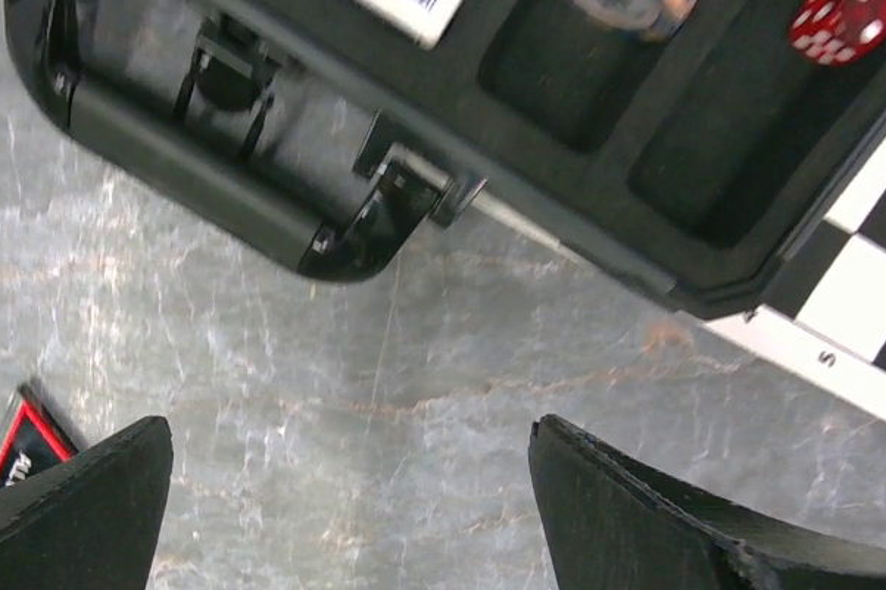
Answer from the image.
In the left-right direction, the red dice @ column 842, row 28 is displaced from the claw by 13.8 centimetres to the right.
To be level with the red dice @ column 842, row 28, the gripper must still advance 10.1 centimetres.
